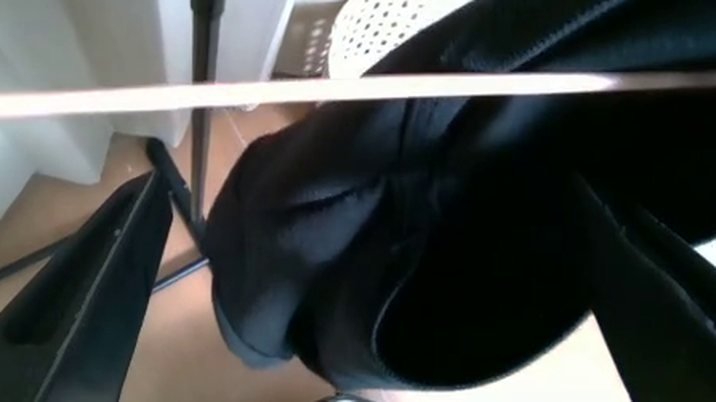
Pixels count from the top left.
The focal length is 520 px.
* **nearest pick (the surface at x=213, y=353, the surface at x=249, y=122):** the surface at x=213, y=353
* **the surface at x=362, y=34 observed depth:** 111 centimeters
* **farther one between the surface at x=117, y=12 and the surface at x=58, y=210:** the surface at x=58, y=210
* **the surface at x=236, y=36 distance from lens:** 87 centimeters
